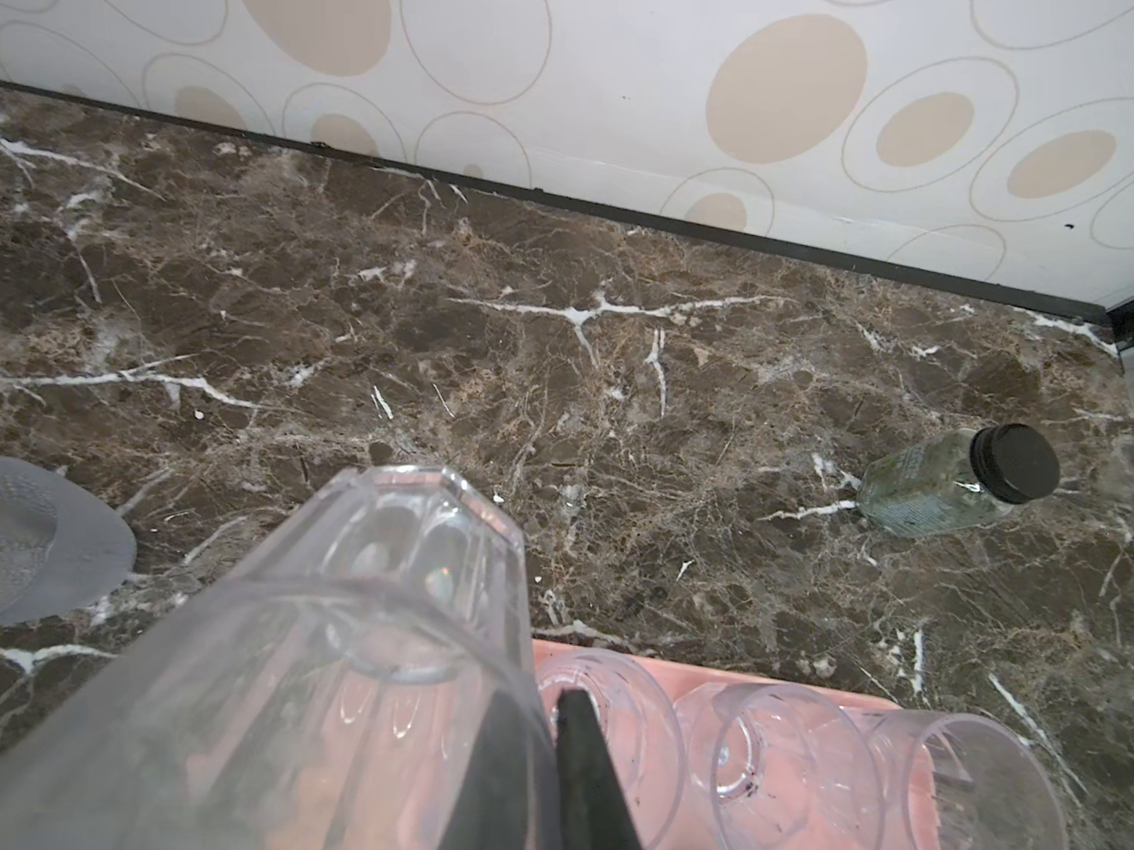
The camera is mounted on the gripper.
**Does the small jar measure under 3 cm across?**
no

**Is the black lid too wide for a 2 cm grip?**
yes

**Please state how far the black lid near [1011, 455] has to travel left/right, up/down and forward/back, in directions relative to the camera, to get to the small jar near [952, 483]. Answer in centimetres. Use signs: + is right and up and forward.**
[-1.7, -1.7, +2.1]

